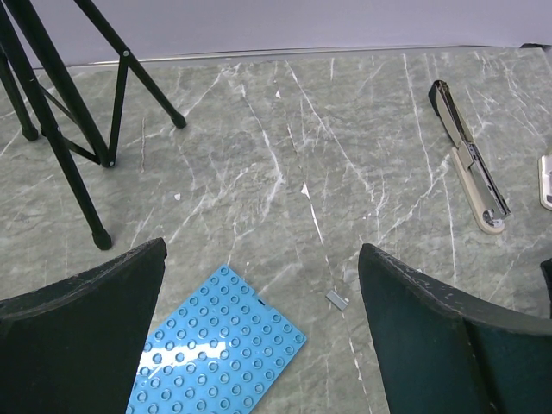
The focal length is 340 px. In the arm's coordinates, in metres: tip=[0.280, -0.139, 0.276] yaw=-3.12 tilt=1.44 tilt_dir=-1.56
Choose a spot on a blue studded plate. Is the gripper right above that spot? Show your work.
Blue studded plate: pixel (217, 354)
Going straight down, the gripper lands at: (243, 348)
Gap right in the image ≈ -0.026 m
Gap up in the image ≈ -0.006 m
Image right, in the arm's axes = (cos(yaw), sin(yaw)) = (cos(-3.12), sin(-3.12)) = (-1.000, -0.022)
Image up, in the arm's axes = (-sin(yaw), cos(yaw)) = (0.022, -1.000)
Move = gap right × image right + gap up × image up = -0.026 × (-1.000, -0.022) + (-0.006) × (0.022, -1.000) = (0.026, 0.007) m
Goal = tip + move = (0.280, -0.139) + (0.026, 0.007) = (0.306, -0.132) m
Length of the move = √(0.026² + 0.007²) = 0.027 m
Lined up (within 0.02 m)? 0.027 ≥ 0.02, so no
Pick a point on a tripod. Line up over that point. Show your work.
Tripod: pixel (65, 84)
Going straight down, the gripper lands at: (243, 348)
Gap right in the image ≈ -0.202 m
Gap up in the image ≈ 0.227 m
Image right, in the arm's axes = (cos(yaw), sin(yaw)) = (cos(-3.12), sin(-3.12)) = (-1.000, -0.022)
Image up, in the arm's axes = (-sin(yaw), cos(yaw)) = (0.022, -1.000)
Move = gap right × image right + gap up × image up = -0.202 × (-1.000, -0.022) + 0.227 × (0.022, -1.000) = (0.207, -0.223) m
Goal = tip + move = (0.280, -0.139) + (0.207, -0.223) = (0.487, -0.362) m
Length of the move = √(0.207² + (-0.223)²) = 0.304 m
Lined up already (within 0.02 m)? 0.304 ≥ 0.02, so no
